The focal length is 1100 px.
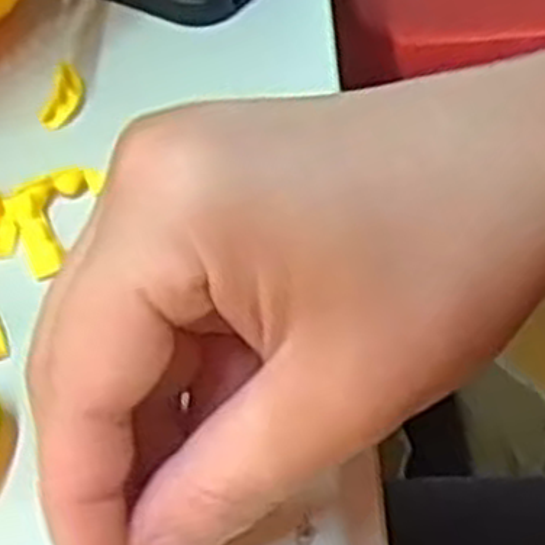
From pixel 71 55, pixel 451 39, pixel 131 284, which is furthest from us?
pixel 451 39

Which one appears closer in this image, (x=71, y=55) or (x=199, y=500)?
(x=199, y=500)

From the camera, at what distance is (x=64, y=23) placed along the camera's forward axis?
1.364 feet

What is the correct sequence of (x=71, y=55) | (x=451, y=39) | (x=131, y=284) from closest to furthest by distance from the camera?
1. (x=131, y=284)
2. (x=71, y=55)
3. (x=451, y=39)

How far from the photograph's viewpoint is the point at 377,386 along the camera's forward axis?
0.645 ft

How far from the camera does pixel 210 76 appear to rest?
1.362 feet

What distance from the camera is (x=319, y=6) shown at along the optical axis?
44.8 cm

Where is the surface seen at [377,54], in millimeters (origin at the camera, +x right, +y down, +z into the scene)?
(94, -195, 985)

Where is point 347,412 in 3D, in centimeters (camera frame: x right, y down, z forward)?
(1.4, 2.5, 19.8)

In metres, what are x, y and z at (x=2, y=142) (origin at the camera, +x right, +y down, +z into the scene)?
(-0.086, -0.042, 0.358)

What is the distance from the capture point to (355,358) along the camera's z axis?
195 mm

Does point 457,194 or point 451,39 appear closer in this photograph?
point 457,194

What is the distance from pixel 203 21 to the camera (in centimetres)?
41.3

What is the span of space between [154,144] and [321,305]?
4.0 centimetres

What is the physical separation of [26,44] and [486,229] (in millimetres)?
252

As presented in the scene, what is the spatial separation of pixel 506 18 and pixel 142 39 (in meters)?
0.70

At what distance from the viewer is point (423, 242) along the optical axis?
0.19 metres

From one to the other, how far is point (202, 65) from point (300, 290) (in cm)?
24.0

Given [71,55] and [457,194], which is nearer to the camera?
[457,194]

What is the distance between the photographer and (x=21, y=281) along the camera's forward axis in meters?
0.32

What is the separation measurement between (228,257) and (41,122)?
198mm

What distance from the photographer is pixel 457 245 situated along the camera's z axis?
0.634 ft
